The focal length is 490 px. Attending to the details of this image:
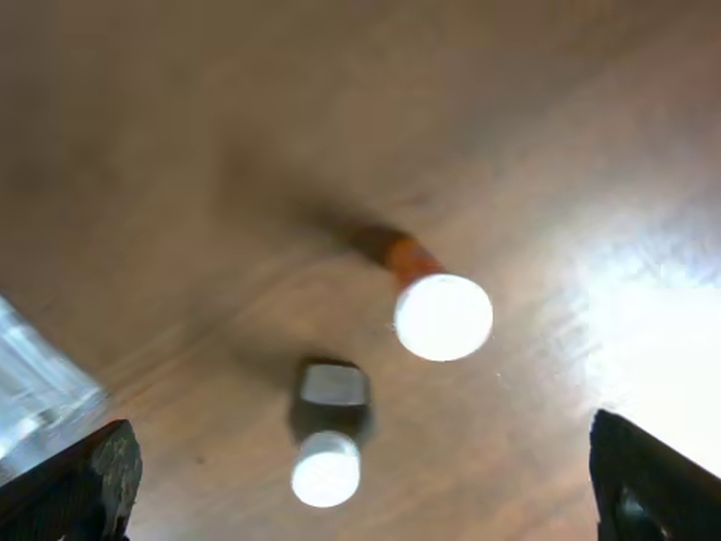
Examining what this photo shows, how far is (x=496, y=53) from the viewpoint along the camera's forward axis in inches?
11.74

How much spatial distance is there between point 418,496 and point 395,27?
1.051 ft

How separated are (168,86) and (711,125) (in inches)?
13.37

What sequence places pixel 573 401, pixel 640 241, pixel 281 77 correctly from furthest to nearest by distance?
1. pixel 573 401
2. pixel 640 241
3. pixel 281 77

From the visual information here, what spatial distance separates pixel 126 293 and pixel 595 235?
1.029 feet

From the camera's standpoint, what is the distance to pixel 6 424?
0.247 m

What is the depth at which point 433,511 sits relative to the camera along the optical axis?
361 millimetres

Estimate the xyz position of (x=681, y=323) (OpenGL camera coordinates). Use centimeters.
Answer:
(21.7, -3.6, -33.5)

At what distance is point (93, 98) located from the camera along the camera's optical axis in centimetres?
29.9

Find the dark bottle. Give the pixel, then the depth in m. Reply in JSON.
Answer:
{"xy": [329, 429], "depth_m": 0.256}

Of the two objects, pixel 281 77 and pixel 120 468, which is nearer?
pixel 120 468

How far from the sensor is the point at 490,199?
31.6 centimetres

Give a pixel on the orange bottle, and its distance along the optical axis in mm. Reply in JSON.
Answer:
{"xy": [431, 301], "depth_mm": 186}

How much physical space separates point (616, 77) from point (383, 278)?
19.0 centimetres

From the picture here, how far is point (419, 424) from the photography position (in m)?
0.347

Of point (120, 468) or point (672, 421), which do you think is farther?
point (672, 421)

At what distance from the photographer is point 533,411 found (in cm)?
34.6

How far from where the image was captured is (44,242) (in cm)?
31.6

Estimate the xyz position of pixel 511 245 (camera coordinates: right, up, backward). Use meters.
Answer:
(0.098, 0.016, -0.322)
